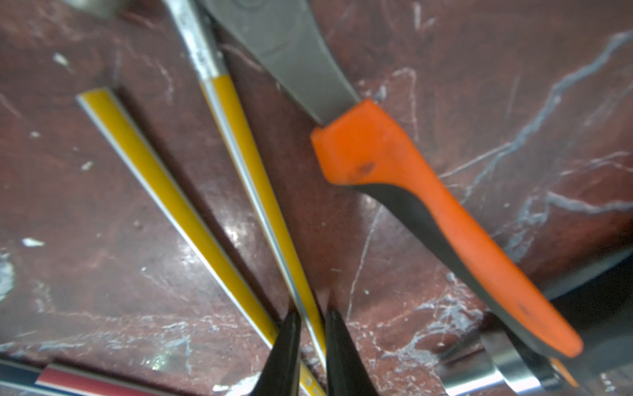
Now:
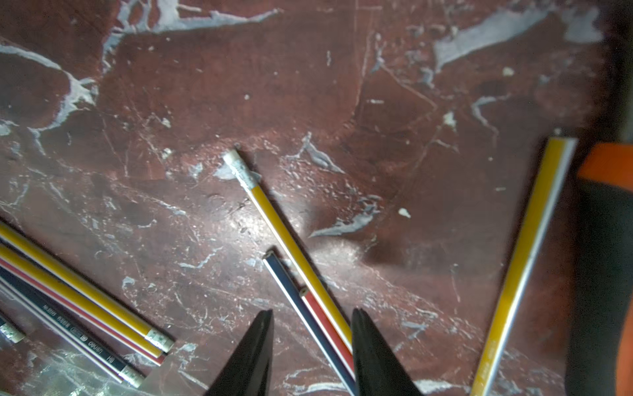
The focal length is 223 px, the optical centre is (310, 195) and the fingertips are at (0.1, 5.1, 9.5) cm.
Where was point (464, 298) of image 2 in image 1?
[188, 295]
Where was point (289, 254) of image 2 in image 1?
out of view
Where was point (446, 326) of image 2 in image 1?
[205, 328]
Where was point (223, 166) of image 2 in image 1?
out of view
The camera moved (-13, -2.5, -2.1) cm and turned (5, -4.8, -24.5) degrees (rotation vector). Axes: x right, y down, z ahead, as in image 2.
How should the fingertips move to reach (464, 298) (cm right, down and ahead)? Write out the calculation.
Same point in image 1: (188, 295)
Lens distortion: small
Corrected for the turn = (188, 295) rotated by (-5, 4.8, 24.5) degrees = (174, 257)
Parallax in x = 174 - 464 = -290 px
Pixels from centre = 174 - 310 = -136 px
Depth = (focal length * move right - pixels from centre * move ahead) / parallax = (223 * (-13) - (-136) * (-2.1)) / (-290) = (-2899 - 285.6) / (-290) = -3184.6 / (-290) = 11.0 cm
Right of the camera ~ 7.6 cm
Down from the camera ~ 4.8 cm
From the fingertips = (right, down, depth) - fingertips = (7.6, 4.8, 11.0) - (0.1, 5.1, 9.5) = (7.5, -0.3, 1.5) cm
Between the fingers? no
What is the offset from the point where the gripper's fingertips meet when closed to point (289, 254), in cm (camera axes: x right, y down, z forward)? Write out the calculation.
Same point in image 1: out of view, so can't triangulate
Depth ~ 12.0 cm
Right of the camera ~ -1.1 cm
Down from the camera ~ 3.0 cm
From the fingertips = (right, down, depth) - fingertips = (-1.1, 3.0, 12.0) - (0.1, 5.1, 9.5) = (-1.2, -2.1, 2.5) cm
Between the fingers? no
